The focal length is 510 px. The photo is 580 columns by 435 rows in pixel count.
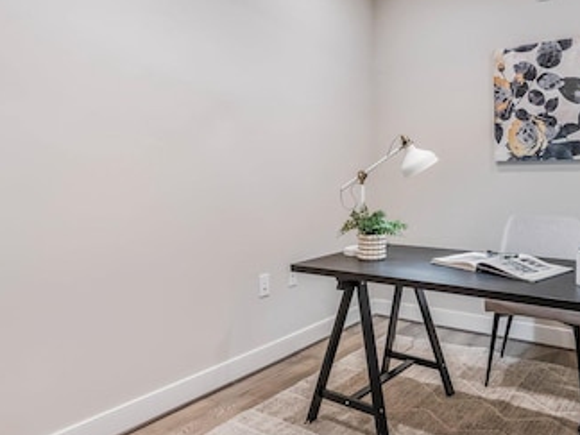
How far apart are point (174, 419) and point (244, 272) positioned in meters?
0.81

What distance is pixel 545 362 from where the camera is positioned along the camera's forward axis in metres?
2.92

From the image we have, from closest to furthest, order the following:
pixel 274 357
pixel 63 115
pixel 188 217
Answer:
pixel 63 115, pixel 188 217, pixel 274 357

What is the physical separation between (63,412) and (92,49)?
1.51m

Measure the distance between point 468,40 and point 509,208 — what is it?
1224mm

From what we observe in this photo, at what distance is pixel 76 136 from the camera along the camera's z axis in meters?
2.22

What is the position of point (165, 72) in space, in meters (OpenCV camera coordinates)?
(-0.59, -0.72, 2.50)

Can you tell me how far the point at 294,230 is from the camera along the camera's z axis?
3.28m

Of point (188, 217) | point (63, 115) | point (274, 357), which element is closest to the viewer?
point (63, 115)

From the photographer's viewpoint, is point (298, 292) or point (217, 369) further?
point (298, 292)

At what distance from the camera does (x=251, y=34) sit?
9.54 feet

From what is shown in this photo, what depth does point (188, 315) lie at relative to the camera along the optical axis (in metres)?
2.69

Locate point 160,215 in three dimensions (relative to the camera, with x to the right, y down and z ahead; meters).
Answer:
(-0.61, -0.02, 2.53)

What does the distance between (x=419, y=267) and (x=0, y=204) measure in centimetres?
166

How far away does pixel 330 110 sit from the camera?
3536mm

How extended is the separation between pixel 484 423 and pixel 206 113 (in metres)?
2.02

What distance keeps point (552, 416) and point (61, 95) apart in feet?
8.45

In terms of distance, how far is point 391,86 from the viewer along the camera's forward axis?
3.83 metres

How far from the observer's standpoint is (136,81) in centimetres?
239

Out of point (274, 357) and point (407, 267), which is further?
point (274, 357)

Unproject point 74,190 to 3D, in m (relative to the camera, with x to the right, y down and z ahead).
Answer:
(-0.88, -0.12, 2.23)

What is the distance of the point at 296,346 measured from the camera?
10.9ft

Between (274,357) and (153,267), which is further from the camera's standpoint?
(274,357)
